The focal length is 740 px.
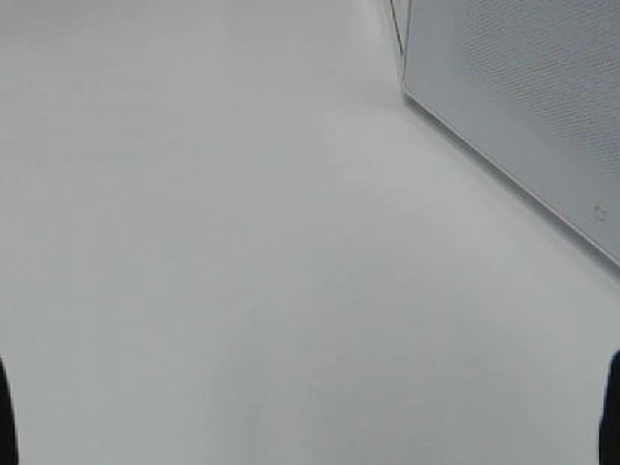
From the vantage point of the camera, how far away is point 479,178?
48.5cm

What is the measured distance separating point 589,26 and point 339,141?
0.192m

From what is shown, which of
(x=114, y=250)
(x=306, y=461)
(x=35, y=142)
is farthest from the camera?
(x=35, y=142)

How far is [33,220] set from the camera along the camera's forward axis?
1.567ft

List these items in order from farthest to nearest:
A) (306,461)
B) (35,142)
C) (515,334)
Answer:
(35,142), (515,334), (306,461)

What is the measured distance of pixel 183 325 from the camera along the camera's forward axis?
16.64 inches

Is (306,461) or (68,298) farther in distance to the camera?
(68,298)

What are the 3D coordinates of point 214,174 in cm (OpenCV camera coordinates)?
(-6.4, -4.0, 49.8)

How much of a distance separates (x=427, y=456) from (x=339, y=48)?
33.2cm

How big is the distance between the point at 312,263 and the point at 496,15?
17.8cm

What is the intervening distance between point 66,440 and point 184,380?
0.214 ft

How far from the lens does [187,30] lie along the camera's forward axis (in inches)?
23.63

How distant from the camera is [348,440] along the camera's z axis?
0.376 meters

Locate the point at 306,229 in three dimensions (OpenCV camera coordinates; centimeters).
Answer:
(-0.2, -0.2, 46.4)

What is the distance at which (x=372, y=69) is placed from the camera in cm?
56.1

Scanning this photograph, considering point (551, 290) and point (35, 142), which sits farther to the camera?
point (35, 142)

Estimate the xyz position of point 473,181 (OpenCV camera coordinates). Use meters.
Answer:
(0.108, -0.033, 0.484)

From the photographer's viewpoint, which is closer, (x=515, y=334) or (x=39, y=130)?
(x=515, y=334)

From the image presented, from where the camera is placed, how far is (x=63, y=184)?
49.7cm

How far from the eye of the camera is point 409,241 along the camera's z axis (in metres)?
0.455

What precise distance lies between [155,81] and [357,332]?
26.8cm

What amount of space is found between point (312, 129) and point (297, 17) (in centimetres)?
13.4

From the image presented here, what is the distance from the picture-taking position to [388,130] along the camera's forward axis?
518 mm
